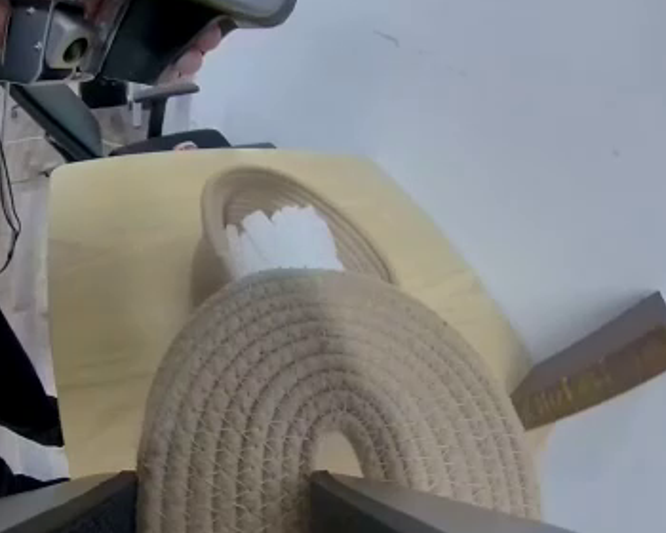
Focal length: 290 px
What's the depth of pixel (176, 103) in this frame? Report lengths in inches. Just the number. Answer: 49.4
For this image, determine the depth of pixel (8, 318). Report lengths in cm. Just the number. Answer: 55.8
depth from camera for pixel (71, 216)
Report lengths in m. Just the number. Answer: 0.244
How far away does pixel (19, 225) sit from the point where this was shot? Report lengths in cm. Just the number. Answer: 77.7
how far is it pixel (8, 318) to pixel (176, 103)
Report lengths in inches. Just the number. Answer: 49.3
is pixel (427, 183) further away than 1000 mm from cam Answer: Nope
